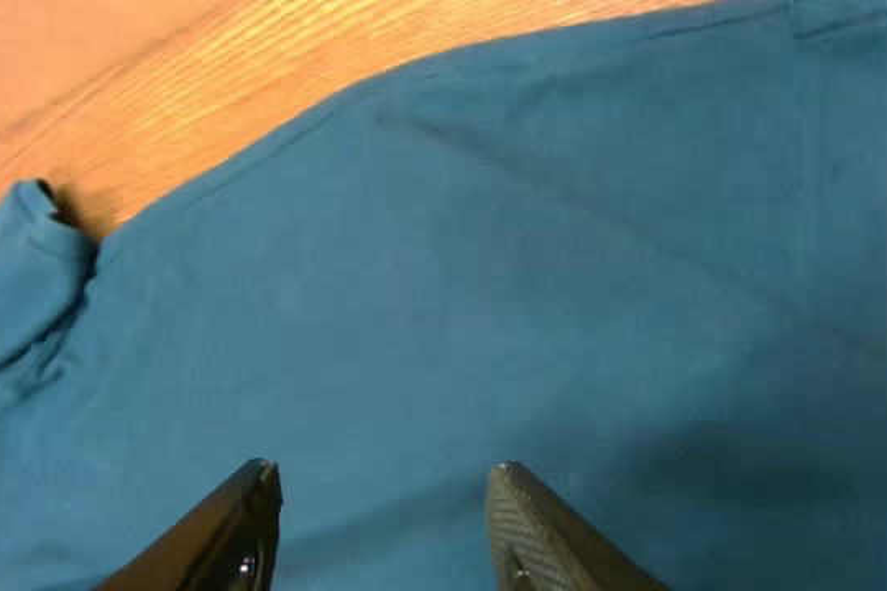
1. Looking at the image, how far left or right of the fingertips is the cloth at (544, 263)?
Should be 0.062 m right.
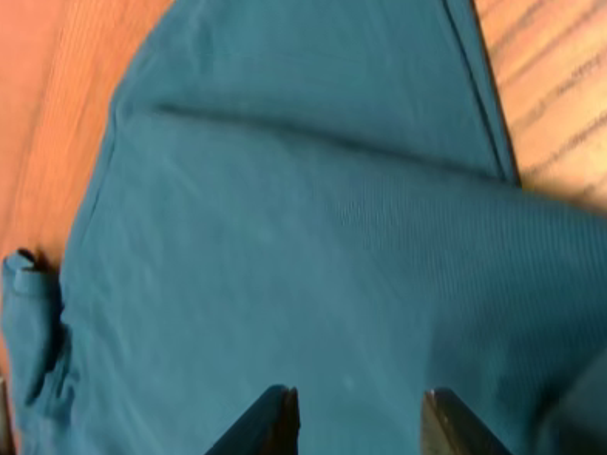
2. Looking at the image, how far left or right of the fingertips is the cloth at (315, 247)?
Should be 0.015 m left.
